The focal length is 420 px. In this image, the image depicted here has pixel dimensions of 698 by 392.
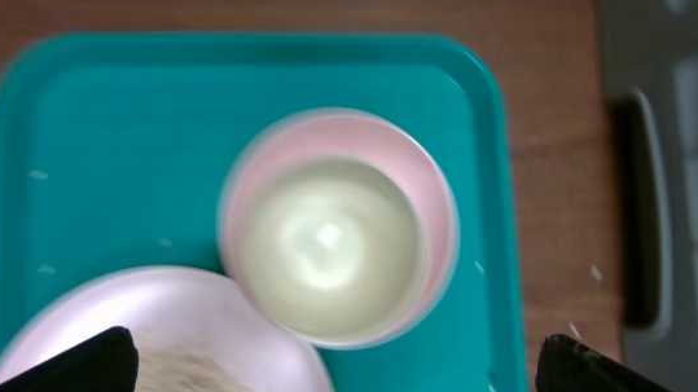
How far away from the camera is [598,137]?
294 mm

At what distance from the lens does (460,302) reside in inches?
10.48

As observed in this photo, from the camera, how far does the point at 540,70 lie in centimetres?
29.6

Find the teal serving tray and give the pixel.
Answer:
(118, 123)

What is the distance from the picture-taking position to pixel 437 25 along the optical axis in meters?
0.290

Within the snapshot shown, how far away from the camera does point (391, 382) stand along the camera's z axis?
0.255m

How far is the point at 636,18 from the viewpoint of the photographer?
0.275 meters

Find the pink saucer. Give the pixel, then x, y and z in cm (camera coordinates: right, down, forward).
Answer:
[438,196], at (4.7, 0.0, 22.2)

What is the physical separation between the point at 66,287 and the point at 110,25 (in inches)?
6.46

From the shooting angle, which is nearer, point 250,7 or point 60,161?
point 60,161

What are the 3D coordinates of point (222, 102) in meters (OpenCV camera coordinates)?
(-0.080, -0.058, 0.263)

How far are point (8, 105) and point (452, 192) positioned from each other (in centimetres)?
26.9

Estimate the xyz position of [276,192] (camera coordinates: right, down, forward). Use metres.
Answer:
(-0.038, -0.002, 0.221)

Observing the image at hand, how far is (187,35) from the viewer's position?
255 mm

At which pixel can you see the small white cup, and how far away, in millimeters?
(332, 239), 246 millimeters

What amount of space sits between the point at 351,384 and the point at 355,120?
0.157 meters

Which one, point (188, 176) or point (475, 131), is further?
point (475, 131)

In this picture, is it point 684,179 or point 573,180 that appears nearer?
point 684,179

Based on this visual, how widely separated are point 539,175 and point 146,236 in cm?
25.4

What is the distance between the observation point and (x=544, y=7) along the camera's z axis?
30.2 cm
